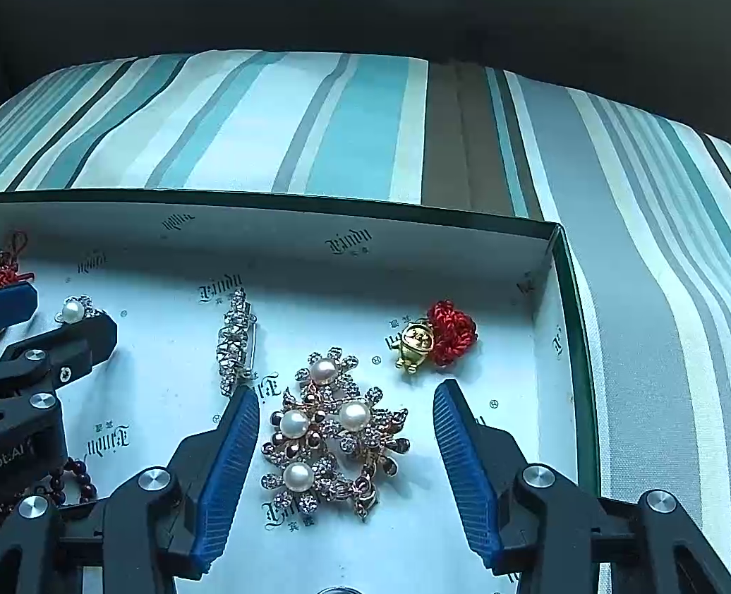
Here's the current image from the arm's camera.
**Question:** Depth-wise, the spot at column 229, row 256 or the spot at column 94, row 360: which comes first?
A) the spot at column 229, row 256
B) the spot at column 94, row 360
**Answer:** B

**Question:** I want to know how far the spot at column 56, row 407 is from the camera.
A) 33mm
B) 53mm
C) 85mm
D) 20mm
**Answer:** C

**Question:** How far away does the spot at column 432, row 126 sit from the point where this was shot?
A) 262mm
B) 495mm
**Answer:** A

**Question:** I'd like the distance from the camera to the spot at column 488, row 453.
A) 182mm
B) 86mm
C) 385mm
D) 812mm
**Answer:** B

